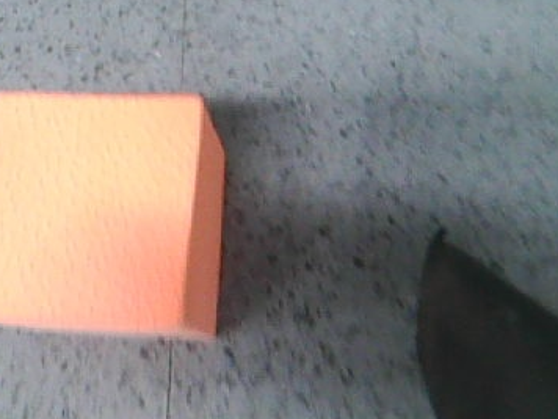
Moving straight along its axis, the tool tip reaches the level of the orange block after 0.078 m.
Horizontally, the orange block is offset from the gripper to the left.
